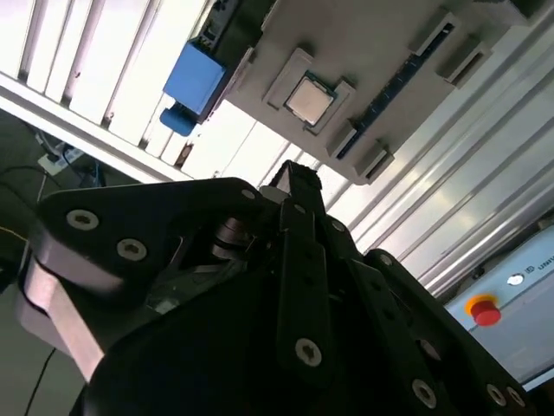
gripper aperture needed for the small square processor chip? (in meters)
0.033

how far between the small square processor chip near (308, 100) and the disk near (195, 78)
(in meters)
0.163

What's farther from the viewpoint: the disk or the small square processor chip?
small square processor chip

